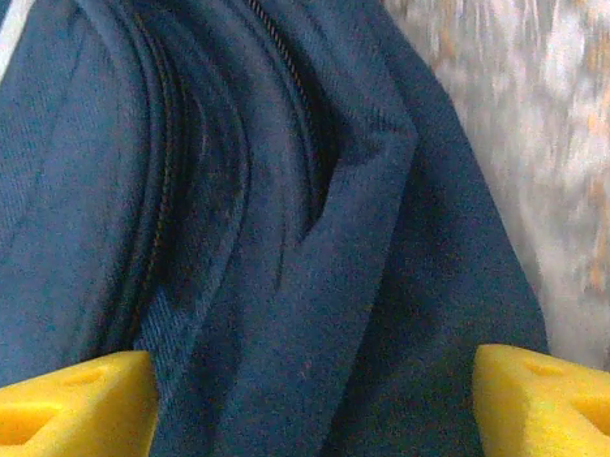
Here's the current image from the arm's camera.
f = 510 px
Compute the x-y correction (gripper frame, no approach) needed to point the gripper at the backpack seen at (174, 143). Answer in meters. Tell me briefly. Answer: Go 0.036 meters left and 0.024 meters up.
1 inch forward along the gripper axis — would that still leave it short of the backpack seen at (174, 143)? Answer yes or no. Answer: yes
